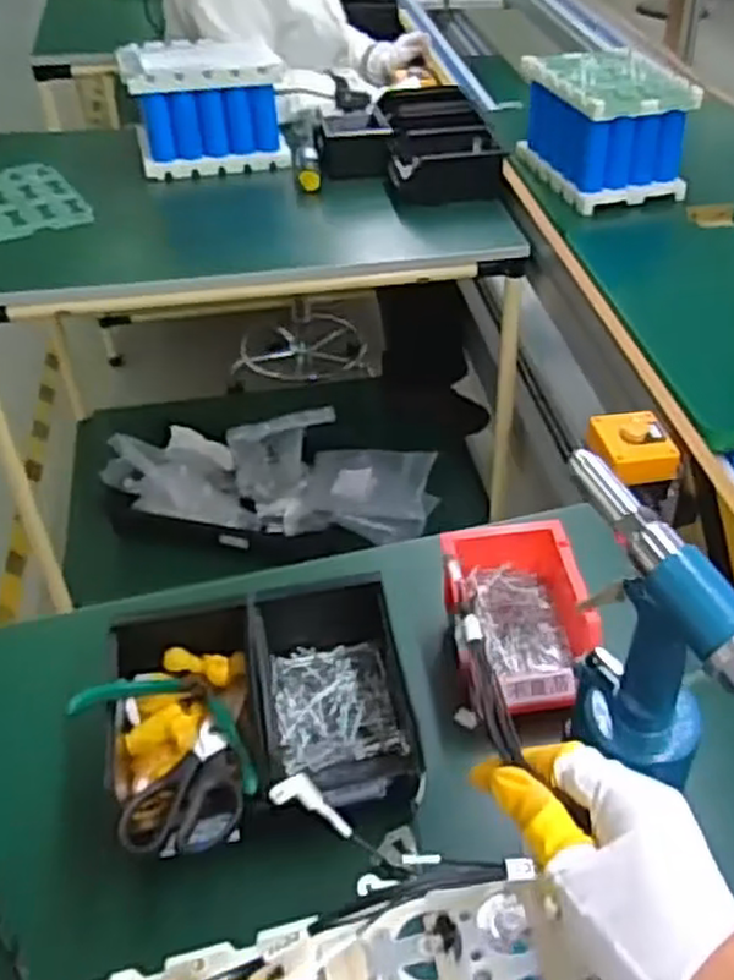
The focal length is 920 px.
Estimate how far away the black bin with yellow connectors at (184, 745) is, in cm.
66.9
